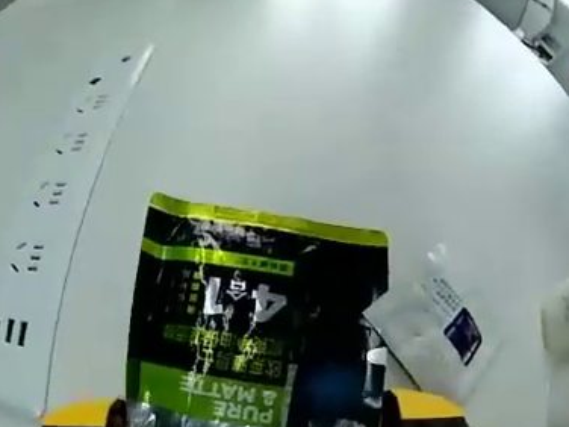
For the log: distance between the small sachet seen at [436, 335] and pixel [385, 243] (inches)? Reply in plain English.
Straight-line distance, the small sachet seen at [436, 335] to pixel [385, 243]: 2.0 inches.

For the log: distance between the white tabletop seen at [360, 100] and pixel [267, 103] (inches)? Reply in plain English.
Straight-line distance, the white tabletop seen at [360, 100] to pixel [267, 103]: 2.6 inches.

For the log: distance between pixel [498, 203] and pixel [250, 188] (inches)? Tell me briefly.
Straight-line distance, pixel [498, 203] to pixel [250, 188]: 6.3 inches.

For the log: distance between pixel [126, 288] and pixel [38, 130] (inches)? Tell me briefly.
Straight-line distance, pixel [126, 288] to pixel [38, 130]: 6.2 inches.

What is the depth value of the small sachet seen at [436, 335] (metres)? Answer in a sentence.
Seen from the camera, the small sachet seen at [436, 335] lies at a depth of 0.128 metres.

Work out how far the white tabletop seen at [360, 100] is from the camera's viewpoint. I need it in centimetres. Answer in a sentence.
The range from the camera to the white tabletop seen at [360, 100] is 21.2 centimetres.

